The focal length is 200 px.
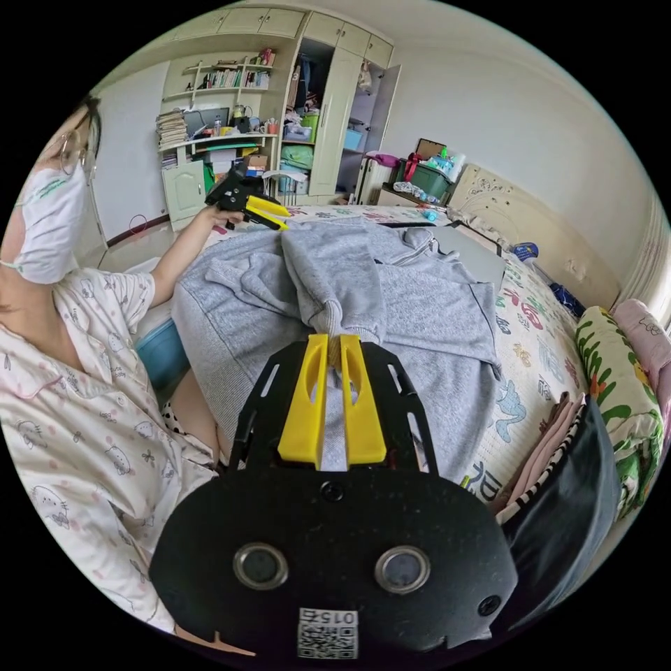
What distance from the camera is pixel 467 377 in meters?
0.32

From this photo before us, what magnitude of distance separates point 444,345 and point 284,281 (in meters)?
0.33

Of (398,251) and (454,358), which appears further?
(398,251)

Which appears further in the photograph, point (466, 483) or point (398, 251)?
point (398, 251)

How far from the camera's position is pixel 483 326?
40.9cm

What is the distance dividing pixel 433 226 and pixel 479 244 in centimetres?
49.6

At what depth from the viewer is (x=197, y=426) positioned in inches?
17.96

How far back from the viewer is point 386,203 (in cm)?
203.4

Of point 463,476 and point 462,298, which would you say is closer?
point 463,476

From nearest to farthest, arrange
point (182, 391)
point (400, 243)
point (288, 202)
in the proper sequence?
1. point (182, 391)
2. point (400, 243)
3. point (288, 202)

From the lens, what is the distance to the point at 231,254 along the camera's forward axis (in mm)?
434

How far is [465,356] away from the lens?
0.34 m

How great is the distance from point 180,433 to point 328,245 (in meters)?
0.70

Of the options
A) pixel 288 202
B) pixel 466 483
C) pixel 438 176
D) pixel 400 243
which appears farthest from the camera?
pixel 288 202

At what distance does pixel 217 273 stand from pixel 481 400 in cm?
55.2

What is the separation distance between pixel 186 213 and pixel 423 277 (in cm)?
278.2

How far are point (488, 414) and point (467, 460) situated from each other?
0.10m

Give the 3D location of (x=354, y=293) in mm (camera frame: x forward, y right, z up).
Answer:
(372, 38, 87)

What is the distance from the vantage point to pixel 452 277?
56.8 cm

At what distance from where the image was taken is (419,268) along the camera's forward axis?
54.5 centimetres

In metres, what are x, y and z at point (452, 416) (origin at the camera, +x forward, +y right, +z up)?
(0.265, 0.186, -0.122)

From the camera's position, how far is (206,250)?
44.8 cm

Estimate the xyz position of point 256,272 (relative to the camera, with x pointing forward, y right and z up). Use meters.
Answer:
(0.378, -0.165, 0.139)
